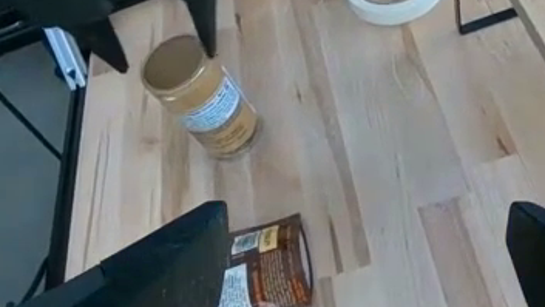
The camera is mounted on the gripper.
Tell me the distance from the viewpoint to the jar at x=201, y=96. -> 38.9 cm.
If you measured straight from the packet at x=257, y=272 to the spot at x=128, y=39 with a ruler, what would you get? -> 35.2 cm.
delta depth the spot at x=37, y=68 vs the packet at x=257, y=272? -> 153.0 cm.
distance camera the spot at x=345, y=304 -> 36.8 cm.
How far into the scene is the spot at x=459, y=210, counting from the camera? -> 36.8 cm.
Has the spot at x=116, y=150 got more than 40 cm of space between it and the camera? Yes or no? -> Yes.
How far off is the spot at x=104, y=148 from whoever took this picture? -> 53.4 cm.
